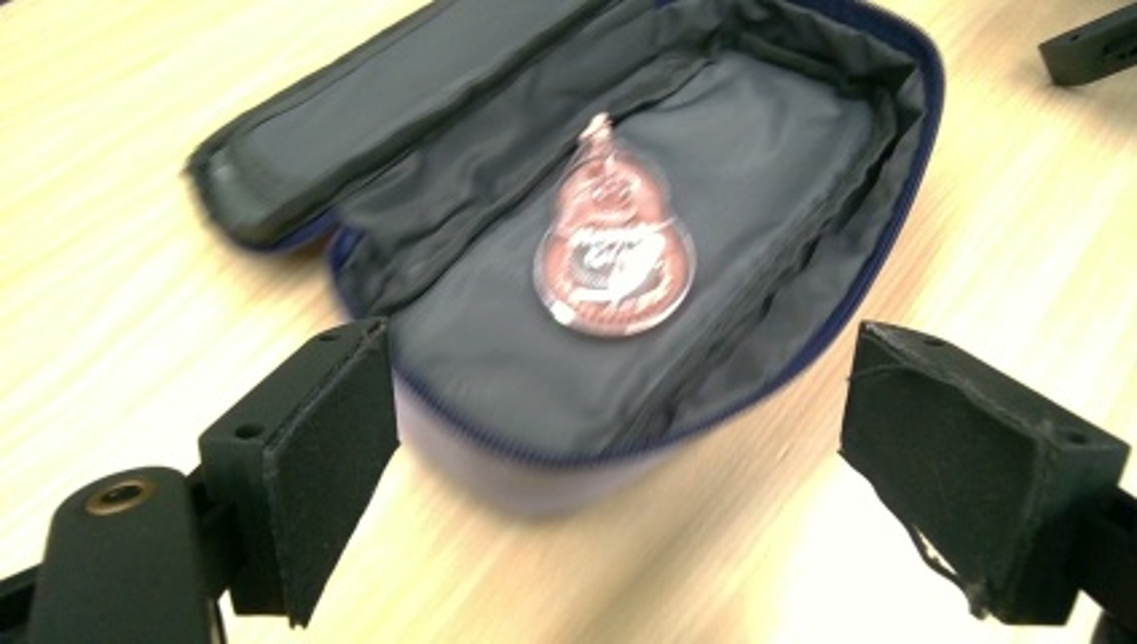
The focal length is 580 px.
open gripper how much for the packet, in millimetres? 54
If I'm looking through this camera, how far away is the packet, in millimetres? 209
